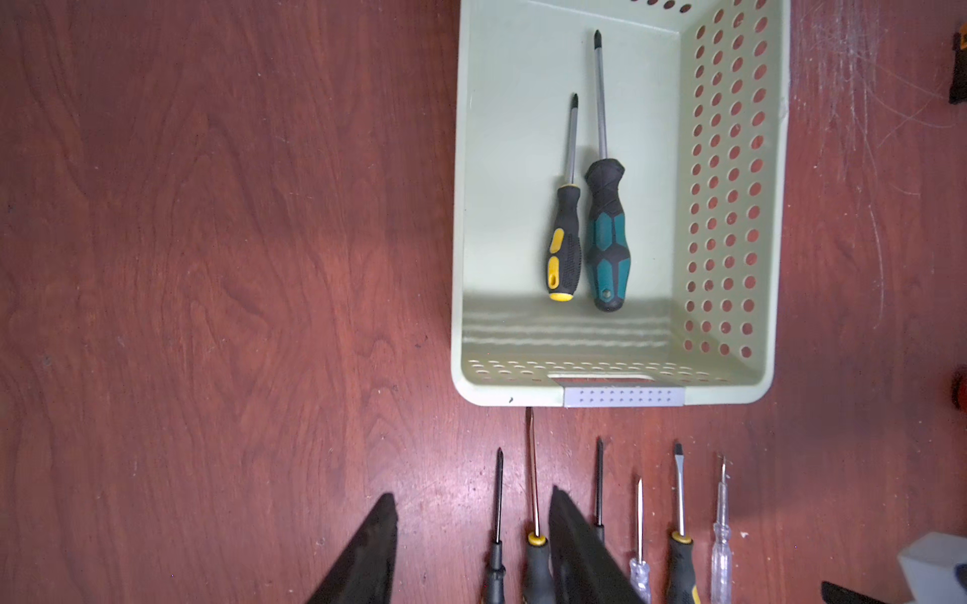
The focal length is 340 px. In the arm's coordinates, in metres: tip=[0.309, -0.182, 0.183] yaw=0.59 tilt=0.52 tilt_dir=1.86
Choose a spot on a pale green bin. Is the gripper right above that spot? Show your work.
Pale green bin: at (514, 157)
Where the gripper would land: (435, 384)
Gap right in the picture: about 0.063 m
Gap up in the picture: about 0.171 m
Picture right, in the arm's axes = (cos(yaw), sin(yaw)) = (cos(0.59), sin(0.59)) = (0.831, 0.556)
Picture up, in the arm's axes = (-sin(yaw), cos(yaw)) = (-0.556, 0.831)
Move = gap right * picture right + gap up * picture up = 0.063 * (0.831, 0.556) + 0.171 * (-0.556, 0.831) = (-0.043, 0.177) m
Target = tip + move = (0.309, -0.182) + (-0.043, 0.177) = (0.266, -0.005) m
Distance to move = sqrt((-0.043)^2 + 0.177^2) = 0.182 m
Lined up (within 0.02 m)? 0.182 >= 0.02, so no
